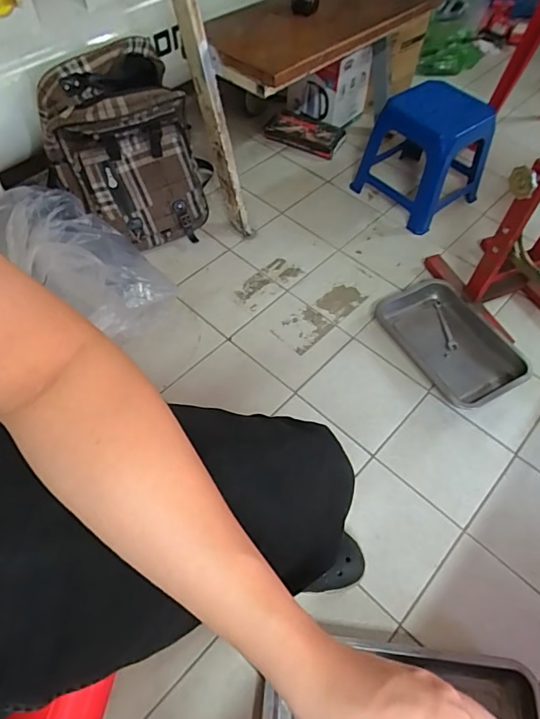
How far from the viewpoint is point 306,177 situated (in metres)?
1.308

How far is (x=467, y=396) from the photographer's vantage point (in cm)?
93.7

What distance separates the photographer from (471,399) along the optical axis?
93.1 cm

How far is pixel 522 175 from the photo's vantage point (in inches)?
30.43

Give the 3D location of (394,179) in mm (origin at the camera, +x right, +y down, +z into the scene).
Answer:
(357, -517, 1349)

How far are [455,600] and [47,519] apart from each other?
27.12 inches

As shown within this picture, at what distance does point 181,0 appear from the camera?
83.6 centimetres

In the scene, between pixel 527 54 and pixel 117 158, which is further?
pixel 527 54

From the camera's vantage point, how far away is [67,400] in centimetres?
26.6

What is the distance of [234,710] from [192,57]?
1.135 meters

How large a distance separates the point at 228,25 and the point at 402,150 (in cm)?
58.5

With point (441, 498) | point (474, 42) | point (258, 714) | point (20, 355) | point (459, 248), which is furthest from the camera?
point (474, 42)

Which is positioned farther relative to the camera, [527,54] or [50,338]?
[527,54]

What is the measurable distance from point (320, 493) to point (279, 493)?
3.3 centimetres

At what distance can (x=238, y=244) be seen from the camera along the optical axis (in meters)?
1.167

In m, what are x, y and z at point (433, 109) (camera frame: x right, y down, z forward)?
(0.371, -0.567, 1.063)

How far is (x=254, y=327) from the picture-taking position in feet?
3.410

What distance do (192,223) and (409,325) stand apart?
1.867ft

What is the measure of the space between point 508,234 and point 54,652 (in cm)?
92.4

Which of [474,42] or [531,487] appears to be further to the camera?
[474,42]

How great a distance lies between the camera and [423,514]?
32.48 inches

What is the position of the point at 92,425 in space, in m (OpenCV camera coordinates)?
(-0.100, 0.037, 0.265)

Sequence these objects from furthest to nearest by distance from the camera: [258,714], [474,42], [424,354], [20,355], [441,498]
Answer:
[474,42] > [424,354] > [441,498] > [258,714] > [20,355]
